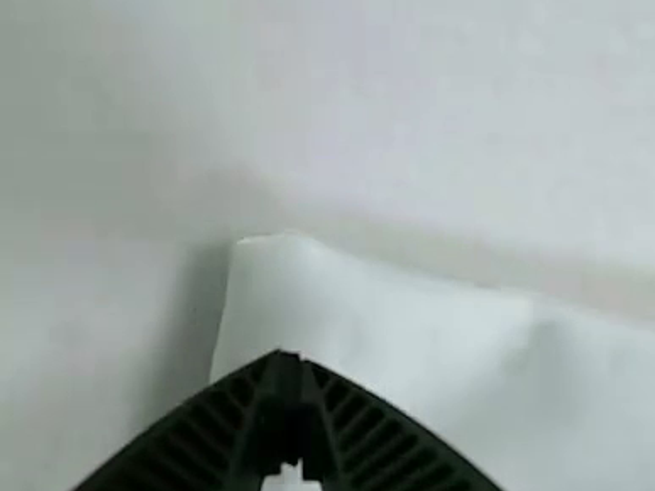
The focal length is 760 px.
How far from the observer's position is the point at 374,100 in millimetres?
157

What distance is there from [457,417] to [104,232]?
0.088 m

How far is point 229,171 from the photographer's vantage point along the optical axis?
15.9cm

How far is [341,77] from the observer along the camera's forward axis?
156mm

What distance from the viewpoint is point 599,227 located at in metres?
0.165

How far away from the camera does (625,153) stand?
16.2 cm

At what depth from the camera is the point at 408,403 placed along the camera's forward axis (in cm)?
17.1

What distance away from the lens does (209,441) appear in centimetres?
10.7

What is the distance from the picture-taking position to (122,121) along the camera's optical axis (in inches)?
6.12

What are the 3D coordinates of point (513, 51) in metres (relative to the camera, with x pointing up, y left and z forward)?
(0.039, -0.038, 0.157)

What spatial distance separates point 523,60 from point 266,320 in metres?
0.076

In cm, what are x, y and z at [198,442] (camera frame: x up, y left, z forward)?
(-2.8, 1.8, 10.7)

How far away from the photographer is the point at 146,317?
164mm

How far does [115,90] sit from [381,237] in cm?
6.2

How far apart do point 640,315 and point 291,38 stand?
9.7cm

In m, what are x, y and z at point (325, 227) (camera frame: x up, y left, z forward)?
(0.004, 0.000, 0.162)

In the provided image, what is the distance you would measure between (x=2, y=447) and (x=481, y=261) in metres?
0.113

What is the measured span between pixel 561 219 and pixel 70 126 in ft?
0.341

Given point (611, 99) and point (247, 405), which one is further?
point (611, 99)
